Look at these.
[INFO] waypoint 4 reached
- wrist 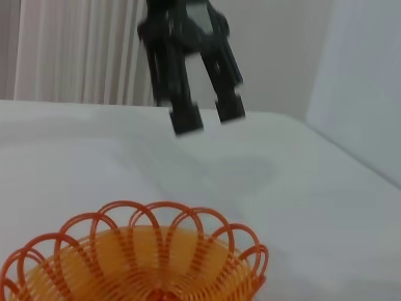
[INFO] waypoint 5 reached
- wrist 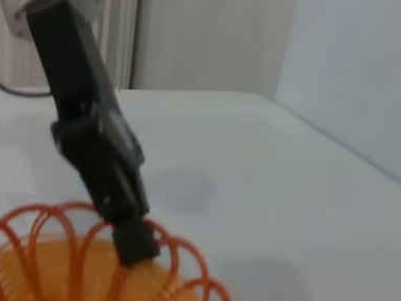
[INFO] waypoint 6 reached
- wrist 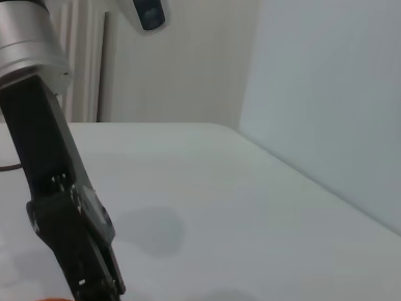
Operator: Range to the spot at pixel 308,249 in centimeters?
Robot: Roughly 54cm.
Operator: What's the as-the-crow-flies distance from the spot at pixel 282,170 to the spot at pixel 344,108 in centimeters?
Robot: That's roughly 11cm.
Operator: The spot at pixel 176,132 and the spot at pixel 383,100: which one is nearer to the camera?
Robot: The spot at pixel 383,100 is nearer the lens.
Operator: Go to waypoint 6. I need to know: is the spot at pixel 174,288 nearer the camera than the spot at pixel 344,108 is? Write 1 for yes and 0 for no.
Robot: 1
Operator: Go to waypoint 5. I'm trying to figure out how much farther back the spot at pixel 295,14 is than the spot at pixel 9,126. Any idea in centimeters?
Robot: That's about 19cm.
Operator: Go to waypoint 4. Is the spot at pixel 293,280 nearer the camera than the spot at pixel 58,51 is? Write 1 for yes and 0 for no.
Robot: 1
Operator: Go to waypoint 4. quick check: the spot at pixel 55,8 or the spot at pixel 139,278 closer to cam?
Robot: The spot at pixel 139,278.
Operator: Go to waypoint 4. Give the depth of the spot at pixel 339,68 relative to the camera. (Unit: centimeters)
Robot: Its depth is about 78cm.
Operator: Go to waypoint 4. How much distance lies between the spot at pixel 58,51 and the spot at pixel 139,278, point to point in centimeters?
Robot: ~123cm
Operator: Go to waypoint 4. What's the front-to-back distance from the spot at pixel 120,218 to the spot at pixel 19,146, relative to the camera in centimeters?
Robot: It's 11cm farther away.
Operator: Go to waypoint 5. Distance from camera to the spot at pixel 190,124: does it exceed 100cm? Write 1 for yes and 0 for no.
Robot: 0
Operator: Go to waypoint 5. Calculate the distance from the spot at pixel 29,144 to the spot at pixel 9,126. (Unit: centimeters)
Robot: I get 5cm.
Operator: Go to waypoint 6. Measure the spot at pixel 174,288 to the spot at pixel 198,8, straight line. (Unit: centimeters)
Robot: Roughly 68cm.
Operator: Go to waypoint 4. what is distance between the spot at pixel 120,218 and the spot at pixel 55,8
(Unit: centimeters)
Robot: Looks like 110cm.
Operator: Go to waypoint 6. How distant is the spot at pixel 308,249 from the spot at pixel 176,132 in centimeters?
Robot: The distance is about 32cm.
